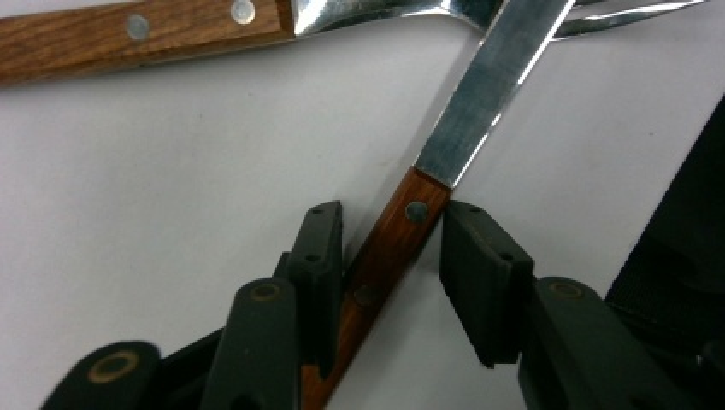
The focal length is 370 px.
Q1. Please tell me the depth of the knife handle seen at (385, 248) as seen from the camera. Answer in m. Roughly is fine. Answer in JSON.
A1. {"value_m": 0.11}

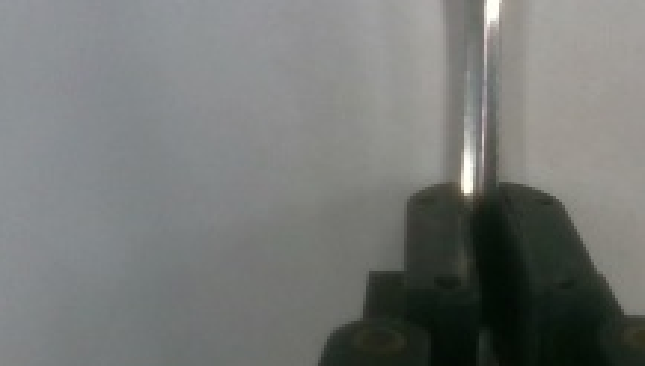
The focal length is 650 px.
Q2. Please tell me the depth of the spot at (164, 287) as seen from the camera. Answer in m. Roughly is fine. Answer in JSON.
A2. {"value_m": 0.12}

